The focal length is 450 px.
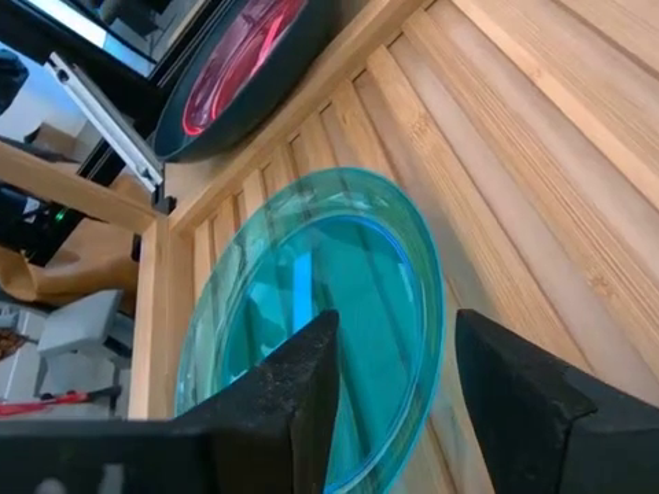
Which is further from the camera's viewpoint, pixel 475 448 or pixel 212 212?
pixel 212 212

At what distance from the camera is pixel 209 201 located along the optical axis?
0.999ft

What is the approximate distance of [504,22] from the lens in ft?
0.61

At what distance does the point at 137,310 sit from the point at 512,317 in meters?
0.24

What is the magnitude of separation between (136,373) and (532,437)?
24.1 centimetres

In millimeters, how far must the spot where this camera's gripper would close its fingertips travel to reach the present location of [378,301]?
65

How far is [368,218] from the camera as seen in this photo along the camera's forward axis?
0.626 ft

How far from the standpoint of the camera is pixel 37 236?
584 mm

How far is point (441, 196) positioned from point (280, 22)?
226 millimetres

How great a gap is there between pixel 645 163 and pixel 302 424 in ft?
0.41

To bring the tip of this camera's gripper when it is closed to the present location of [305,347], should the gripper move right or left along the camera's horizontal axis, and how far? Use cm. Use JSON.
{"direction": "left", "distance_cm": 2.3}

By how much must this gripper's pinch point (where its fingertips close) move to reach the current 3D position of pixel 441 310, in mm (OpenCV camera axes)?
(19, 2, 38)

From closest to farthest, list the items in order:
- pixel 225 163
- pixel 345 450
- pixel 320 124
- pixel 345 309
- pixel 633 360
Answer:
pixel 633 360 → pixel 345 450 → pixel 345 309 → pixel 320 124 → pixel 225 163

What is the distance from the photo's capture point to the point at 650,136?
0.414ft

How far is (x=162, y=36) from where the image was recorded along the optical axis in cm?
62.9

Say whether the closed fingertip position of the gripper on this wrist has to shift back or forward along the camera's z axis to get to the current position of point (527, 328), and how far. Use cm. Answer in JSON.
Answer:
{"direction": "forward", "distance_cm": 2.3}

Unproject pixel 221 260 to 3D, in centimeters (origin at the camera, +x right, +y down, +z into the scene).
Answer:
(-5.9, 0.7, 25.1)

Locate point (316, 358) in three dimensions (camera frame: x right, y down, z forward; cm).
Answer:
(-0.2, 1.9, 7.7)

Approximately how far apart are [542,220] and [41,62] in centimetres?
49.2

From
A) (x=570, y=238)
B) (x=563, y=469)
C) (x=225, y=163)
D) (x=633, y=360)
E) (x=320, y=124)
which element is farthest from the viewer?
(x=225, y=163)

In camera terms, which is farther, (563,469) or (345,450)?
(345,450)

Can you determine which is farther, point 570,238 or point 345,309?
point 345,309

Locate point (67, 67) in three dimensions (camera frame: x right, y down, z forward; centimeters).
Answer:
(-24.0, -16.5, 42.6)

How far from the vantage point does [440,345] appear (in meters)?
0.14

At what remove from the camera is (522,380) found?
0.226 feet

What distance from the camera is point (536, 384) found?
6.5 cm

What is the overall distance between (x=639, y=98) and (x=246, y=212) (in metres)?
0.21
